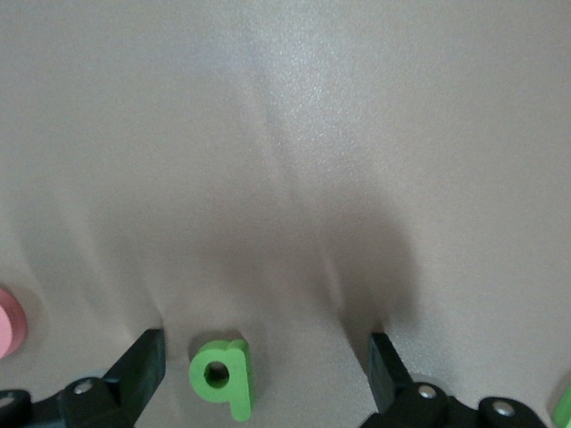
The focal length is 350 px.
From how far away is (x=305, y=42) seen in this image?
0.132 meters

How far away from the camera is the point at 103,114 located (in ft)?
0.453

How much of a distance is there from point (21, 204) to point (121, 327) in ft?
0.218

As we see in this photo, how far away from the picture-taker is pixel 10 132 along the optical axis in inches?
5.53

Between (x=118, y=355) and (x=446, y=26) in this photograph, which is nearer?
(x=446, y=26)

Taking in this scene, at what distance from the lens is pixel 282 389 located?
0.148 metres

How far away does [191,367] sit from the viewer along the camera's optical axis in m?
0.141

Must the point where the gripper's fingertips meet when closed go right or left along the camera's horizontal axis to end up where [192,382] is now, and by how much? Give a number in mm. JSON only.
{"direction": "left", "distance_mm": 29}

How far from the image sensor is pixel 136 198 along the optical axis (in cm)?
14.1

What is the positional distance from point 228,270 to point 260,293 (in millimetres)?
16

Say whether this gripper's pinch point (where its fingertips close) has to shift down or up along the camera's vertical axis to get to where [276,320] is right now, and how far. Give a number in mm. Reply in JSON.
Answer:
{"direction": "up", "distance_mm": 19}

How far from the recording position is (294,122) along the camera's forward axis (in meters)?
0.135

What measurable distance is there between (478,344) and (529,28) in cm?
12.4

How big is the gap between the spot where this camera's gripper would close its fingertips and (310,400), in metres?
0.031

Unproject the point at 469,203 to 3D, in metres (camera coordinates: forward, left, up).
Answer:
(0.136, -0.072, 0.006)

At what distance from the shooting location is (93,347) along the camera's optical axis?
149mm

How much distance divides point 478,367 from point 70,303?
6.89 inches

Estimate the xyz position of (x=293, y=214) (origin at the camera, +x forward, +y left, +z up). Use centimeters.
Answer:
(13.9, -0.2, 0.1)

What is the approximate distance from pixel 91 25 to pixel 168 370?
0.145 m

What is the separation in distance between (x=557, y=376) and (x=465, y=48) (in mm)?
138

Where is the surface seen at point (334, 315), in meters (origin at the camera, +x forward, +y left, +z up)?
(0.143, -0.019, -0.040)

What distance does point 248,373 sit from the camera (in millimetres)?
142

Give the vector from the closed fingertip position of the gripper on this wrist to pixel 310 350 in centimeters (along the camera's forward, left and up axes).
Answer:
(-1.9, -1.9, 0.6)
